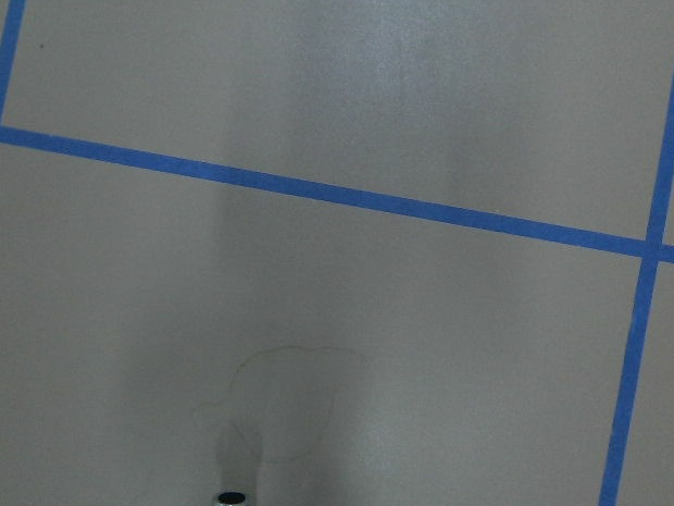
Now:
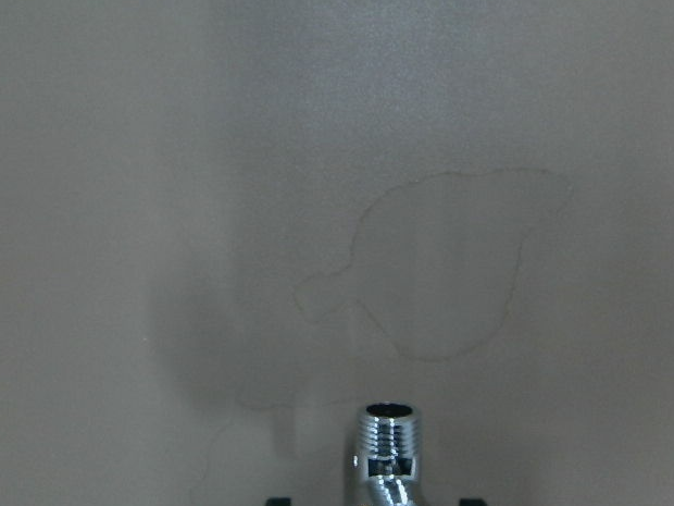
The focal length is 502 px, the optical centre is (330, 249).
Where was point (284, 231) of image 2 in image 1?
[188, 373]
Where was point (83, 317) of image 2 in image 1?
[57, 417]
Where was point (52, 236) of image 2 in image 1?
[42, 364]
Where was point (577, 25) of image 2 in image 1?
[378, 263]
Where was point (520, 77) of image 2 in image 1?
[341, 291]
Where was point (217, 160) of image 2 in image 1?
[151, 326]
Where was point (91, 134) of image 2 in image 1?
[73, 302]
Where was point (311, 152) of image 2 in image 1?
[209, 326]
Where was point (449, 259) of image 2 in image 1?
[289, 400]
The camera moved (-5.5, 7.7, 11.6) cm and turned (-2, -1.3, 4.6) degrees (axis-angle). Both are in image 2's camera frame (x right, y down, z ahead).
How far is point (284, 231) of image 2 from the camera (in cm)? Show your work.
Same point in image 1: (188, 373)
Lens distortion: small
With the camera's turn undone = (188, 373) rotated by (2, 1.3, -4.6) degrees = (211, 364)
Parallax in y = 364 - 231 = 133 px
Pixels from centre = 364 - 249 = 115 px
Depth = (focal length · move down - pixels from centre · move ahead) / parallax = (502 · 7.7 - 115 · 11.6) / 133 = (3865.4 - 1334) / 133 = 2531.4 / 133 = 19.0 cm
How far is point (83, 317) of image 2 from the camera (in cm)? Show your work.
Same point in image 1: (57, 417)
Lens distortion: small
With the camera's turn undone = (57, 417) rotated by (2, 1.3, -4.6) degrees = (88, 416)
Parallax in y = 416 - 317 = 99 px
Pixels from centre = 416 - 249 = 167 px
Depth = (focal length · move down - pixels from centre · move ahead) / parallax = (502 · 7.7 - 167 · 11.6) / 99 = (3865.4 - 1937.2) / 99 = 1928.2 / 99 = 19.5 cm
